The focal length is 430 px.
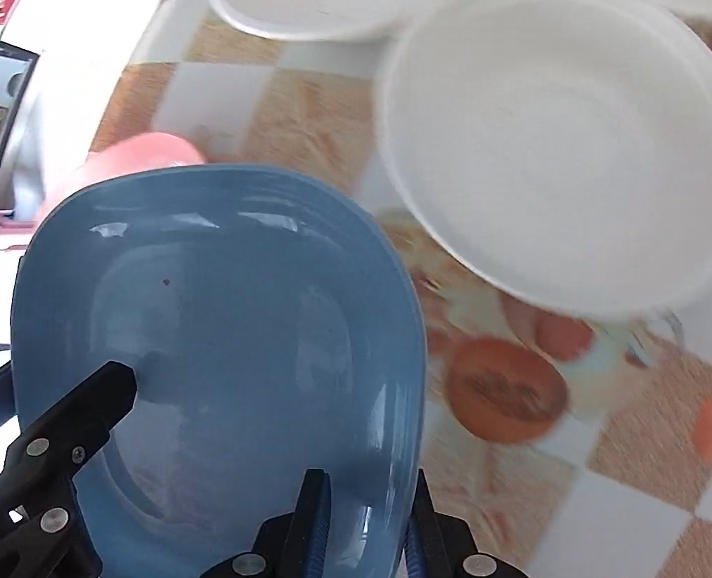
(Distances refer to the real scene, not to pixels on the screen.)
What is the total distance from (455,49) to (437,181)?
2.39 inches

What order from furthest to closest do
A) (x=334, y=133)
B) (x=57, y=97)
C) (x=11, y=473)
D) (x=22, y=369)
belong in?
1. (x=57, y=97)
2. (x=334, y=133)
3. (x=22, y=369)
4. (x=11, y=473)

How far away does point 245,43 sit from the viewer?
7.33 inches

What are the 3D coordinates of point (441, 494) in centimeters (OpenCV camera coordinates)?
(3.4, 7.9, 15.3)

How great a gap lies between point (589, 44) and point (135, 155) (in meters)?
0.220

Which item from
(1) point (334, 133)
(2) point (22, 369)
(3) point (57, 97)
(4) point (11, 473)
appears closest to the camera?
(4) point (11, 473)

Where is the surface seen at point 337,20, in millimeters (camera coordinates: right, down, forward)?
(-9, -126, 173)

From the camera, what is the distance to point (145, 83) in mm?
207

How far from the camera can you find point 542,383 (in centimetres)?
14.5

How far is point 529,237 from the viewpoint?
14.8 cm

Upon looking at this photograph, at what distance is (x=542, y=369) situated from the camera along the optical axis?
0.476 feet

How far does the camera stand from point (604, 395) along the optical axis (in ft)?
0.449

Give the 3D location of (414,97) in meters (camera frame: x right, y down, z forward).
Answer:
(0.023, -0.078, 0.162)

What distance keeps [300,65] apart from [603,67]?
12.8cm

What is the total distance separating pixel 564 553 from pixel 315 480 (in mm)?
116

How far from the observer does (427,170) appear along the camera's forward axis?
16.0 cm

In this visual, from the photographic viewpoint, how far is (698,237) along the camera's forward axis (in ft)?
0.419

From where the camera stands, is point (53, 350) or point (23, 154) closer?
point (53, 350)

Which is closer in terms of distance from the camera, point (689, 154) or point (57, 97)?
point (689, 154)

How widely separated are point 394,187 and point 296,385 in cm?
8.4

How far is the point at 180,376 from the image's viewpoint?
5.20 inches

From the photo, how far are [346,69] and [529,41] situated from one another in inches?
3.05

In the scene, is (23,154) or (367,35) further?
(23,154)
